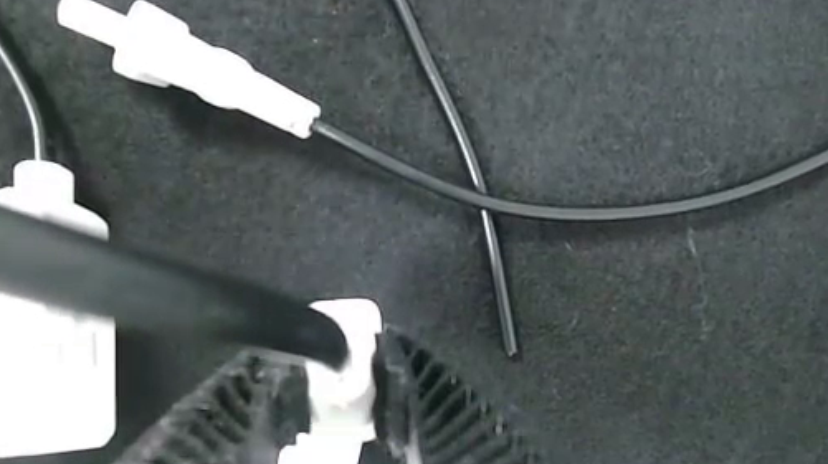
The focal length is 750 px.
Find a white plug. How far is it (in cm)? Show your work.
Pixel: (157, 50)
Endpoints: (60, 1), (310, 126)
Apparent size = sqrt((310 - 60)^2 + (126 - 1)^2) = 280 px
Real size: about 5.2 cm
Distance from the camera = focal length * real size / apparent size = 750 * 5.2 / 280 = 13.9 cm
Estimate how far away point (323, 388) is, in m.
0.123
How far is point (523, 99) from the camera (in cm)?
16.0
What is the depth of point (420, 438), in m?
0.105
